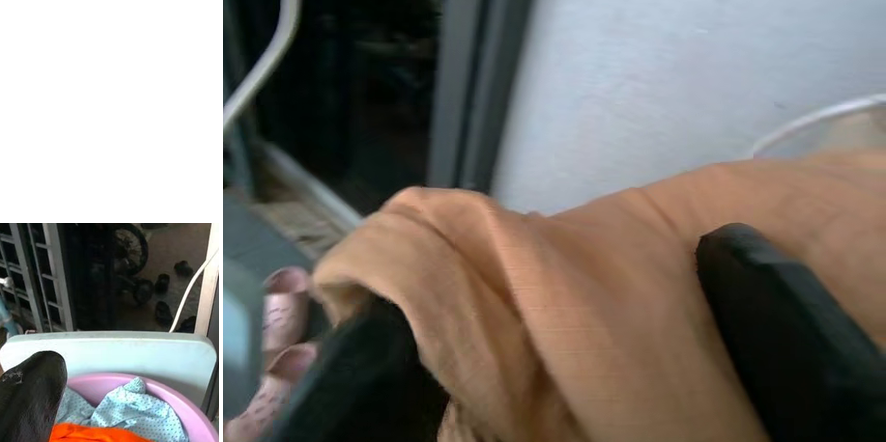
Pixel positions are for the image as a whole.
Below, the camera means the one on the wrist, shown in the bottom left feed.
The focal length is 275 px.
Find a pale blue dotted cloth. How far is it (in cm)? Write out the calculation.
Location: (129, 408)
Edges: (123, 428), (136, 377)
Size in pixels = sqrt((136 - 123)**2 + (428 - 377)**2) = 53 px
True size ~ 8.4 cm
Distance = focal length * true size / size in pixels = 275 * 8.4 / 53 = 43.6 cm
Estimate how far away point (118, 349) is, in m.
0.475
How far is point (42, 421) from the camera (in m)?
0.080
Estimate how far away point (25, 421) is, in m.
0.067
